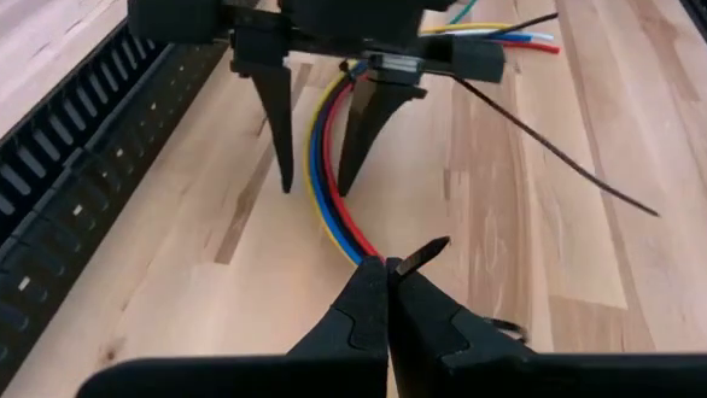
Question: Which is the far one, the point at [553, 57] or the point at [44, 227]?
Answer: The point at [553, 57].

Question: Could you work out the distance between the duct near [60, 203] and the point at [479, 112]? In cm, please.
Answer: 28.2 centimetres.

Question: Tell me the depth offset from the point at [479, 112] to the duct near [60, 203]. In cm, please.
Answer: -11.6 centimetres.

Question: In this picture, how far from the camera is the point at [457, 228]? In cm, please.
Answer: 24.3 centimetres.

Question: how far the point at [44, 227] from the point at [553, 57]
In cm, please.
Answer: 39.6 centimetres.

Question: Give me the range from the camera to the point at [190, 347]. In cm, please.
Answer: 18.9 centimetres.

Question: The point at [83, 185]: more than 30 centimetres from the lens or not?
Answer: No.

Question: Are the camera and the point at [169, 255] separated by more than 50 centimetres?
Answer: No.

